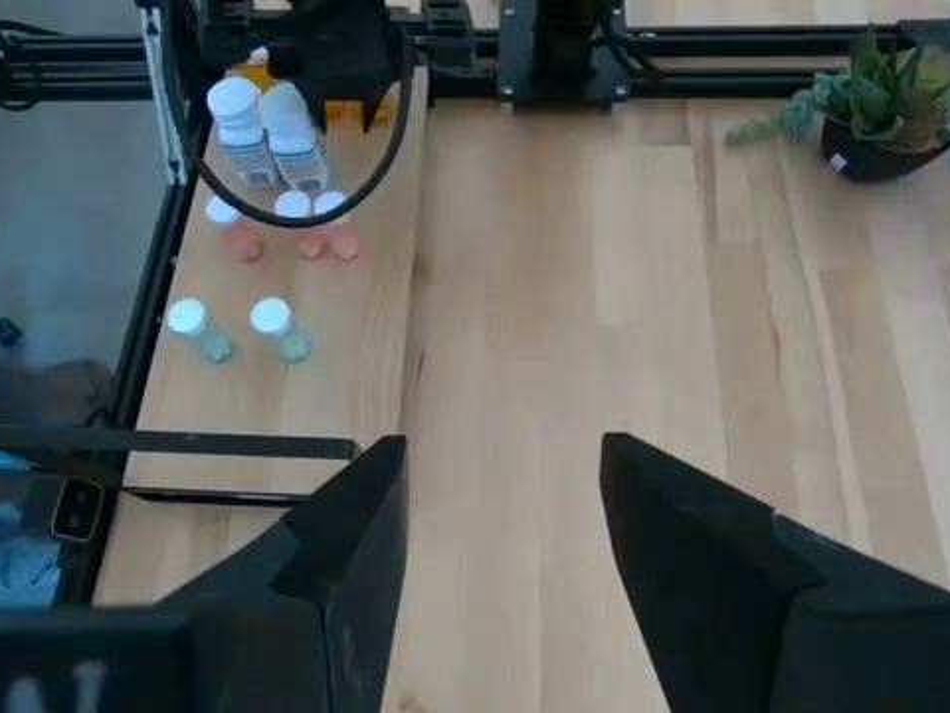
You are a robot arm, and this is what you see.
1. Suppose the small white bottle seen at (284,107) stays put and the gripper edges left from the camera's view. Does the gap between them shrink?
Yes.
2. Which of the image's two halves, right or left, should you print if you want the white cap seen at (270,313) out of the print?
Right.
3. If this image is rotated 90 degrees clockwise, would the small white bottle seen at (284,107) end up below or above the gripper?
Above.
